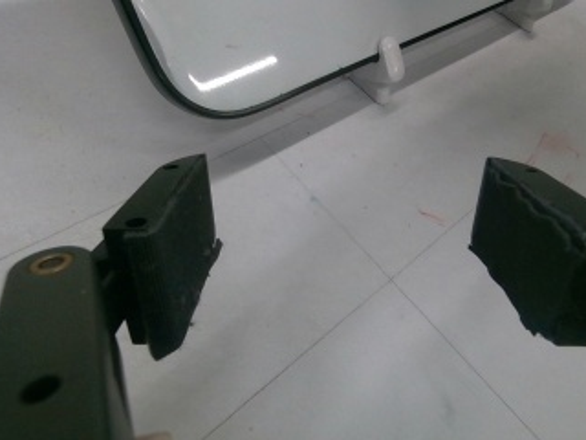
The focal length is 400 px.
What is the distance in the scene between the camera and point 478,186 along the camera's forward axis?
202mm

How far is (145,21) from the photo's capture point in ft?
0.459

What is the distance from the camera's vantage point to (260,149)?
0.630 feet

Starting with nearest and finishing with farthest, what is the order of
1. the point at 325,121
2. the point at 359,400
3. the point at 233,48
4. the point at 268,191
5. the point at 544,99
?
the point at 359,400 < the point at 233,48 < the point at 268,191 < the point at 325,121 < the point at 544,99

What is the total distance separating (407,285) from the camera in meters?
0.166

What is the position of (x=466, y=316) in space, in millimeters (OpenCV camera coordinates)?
(73, 40, 162)

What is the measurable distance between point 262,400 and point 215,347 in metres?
0.025

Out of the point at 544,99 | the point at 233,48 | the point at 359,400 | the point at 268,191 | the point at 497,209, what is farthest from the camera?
the point at 544,99

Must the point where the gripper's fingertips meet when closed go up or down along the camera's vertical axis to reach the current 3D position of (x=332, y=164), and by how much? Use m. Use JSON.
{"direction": "up", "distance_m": 0.023}

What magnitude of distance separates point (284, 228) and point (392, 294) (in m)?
0.053

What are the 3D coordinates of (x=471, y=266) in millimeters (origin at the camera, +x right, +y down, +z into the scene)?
(81, 21, 175)

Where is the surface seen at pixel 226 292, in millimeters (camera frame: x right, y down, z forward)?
(-25, 28, 154)

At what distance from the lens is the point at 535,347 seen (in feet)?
0.522

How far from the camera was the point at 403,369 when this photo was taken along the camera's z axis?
0.147 meters

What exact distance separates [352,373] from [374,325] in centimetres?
2.1

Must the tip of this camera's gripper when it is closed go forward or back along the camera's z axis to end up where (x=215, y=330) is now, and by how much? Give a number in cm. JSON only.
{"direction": "forward", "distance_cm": 3.8}

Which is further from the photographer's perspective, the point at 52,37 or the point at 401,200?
the point at 52,37

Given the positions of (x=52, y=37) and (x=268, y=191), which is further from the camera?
(x=52, y=37)

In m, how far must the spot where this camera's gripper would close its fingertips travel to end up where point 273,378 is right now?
0.071

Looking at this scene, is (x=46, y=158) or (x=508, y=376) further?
(x=46, y=158)

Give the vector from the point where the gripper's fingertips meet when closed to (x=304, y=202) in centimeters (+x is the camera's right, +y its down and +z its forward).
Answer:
(-0.7, -0.3, 7.3)

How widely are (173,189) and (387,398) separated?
0.347 feet

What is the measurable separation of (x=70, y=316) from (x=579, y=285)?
0.090 m

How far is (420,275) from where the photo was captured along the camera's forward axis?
169 millimetres

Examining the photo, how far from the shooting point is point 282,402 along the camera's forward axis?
13.6 centimetres

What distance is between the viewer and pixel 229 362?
0.140 metres

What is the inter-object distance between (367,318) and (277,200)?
64 mm
